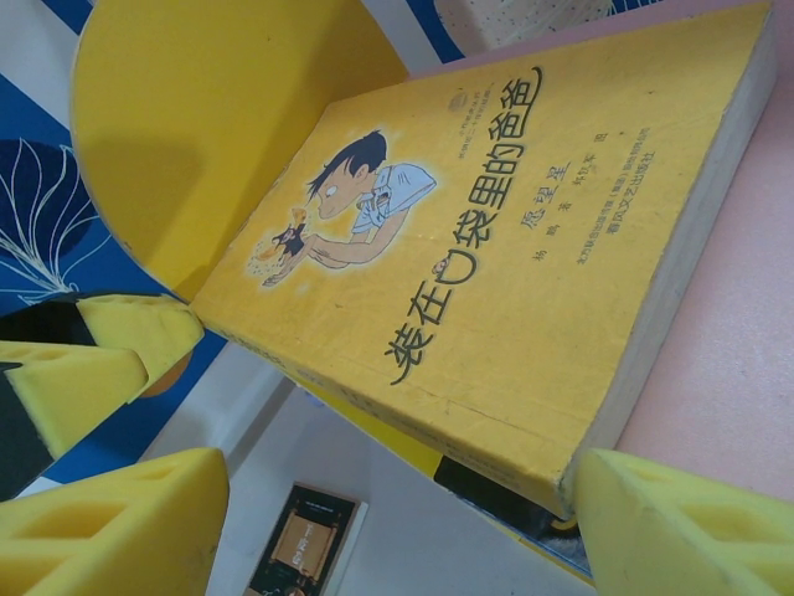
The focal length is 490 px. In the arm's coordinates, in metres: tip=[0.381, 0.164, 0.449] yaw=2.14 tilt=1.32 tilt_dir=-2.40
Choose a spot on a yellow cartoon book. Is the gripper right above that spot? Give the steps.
Yellow cartoon book: pixel (464, 263)
Going straight down, the gripper lands at: (445, 505)
Error right in the picture ≈ 0.013 m
Error up in the picture ≈ 0.067 m
Picture right, in the arm's axes = (cos(yaw), sin(yaw)) = (cos(2.14), sin(2.14)) = (-0.539, 0.842)
Picture up, in the arm's axes = (-sin(yaw), cos(yaw)) = (-0.842, -0.539)
Move = error right × picture right + error up × picture up = 0.013 × (-0.539, 0.842) + 0.067 × (-0.842, -0.539) = (-0.063, -0.025) m
Goal = tip + move = (0.381, 0.164) + (-0.063, -0.025) = (0.318, 0.139) m
Distance to move = √((-0.063)² + (-0.025)²) = 0.068 m
Lined up (within 0.02 m)? 0.068 ≥ 0.02, so no
